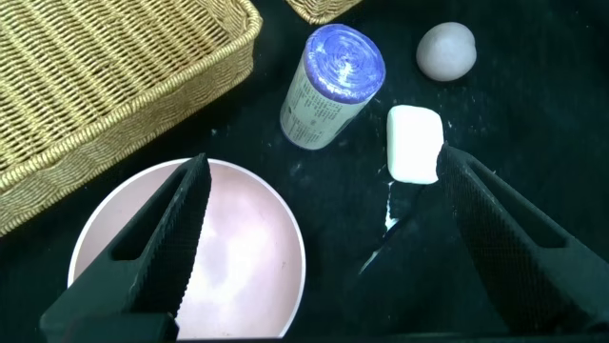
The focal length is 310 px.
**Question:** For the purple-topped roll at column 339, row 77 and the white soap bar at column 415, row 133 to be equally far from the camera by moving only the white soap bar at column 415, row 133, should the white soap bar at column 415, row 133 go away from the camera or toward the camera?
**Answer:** toward the camera

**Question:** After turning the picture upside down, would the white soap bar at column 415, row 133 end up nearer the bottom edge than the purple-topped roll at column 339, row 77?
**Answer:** no

